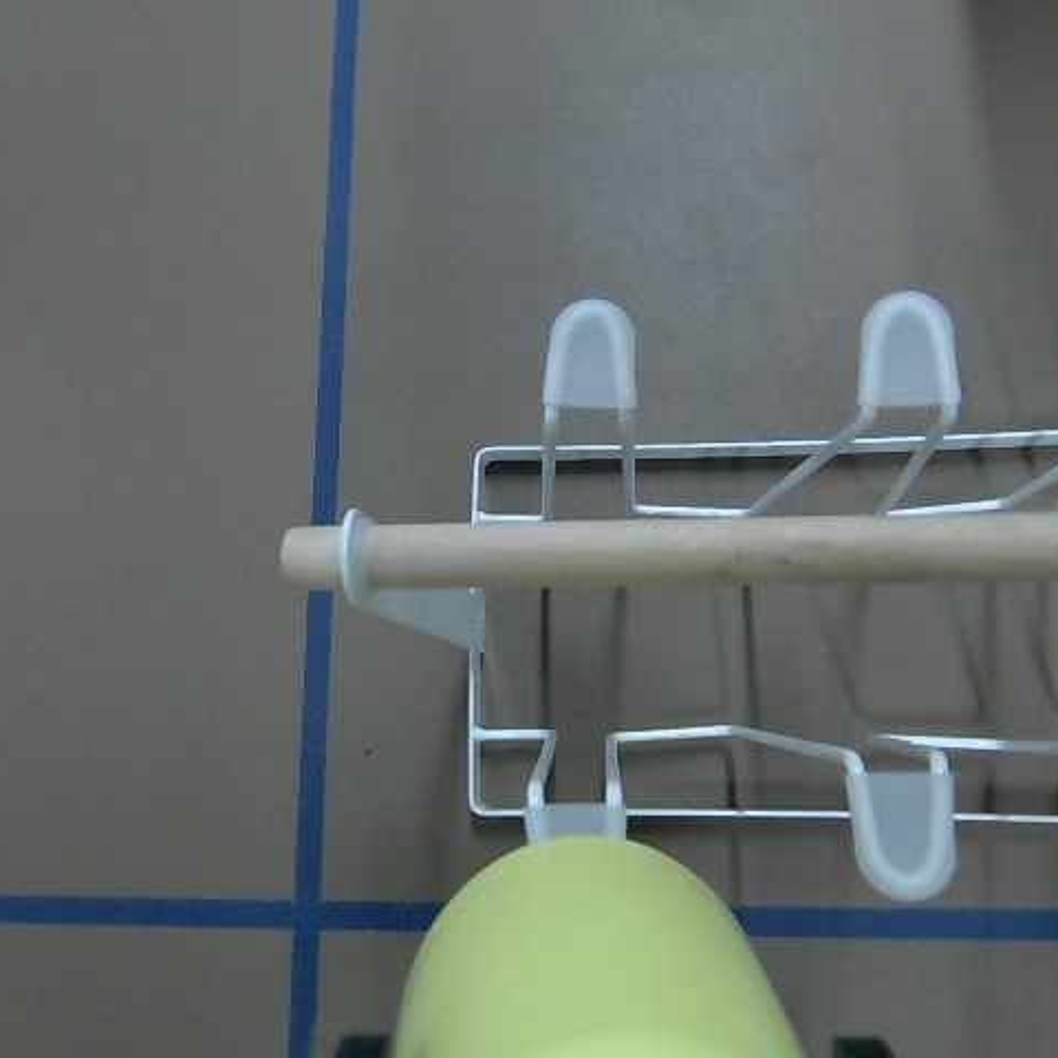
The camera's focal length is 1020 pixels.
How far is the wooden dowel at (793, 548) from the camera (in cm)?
19.1
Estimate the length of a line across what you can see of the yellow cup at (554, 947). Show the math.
True size ≈ 5.8 cm
Endpoints: (422, 947), (750, 947)
Size in pixels = 750 − 422 = 328 px
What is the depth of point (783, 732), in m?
0.355
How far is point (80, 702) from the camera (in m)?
0.392
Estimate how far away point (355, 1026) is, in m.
0.356
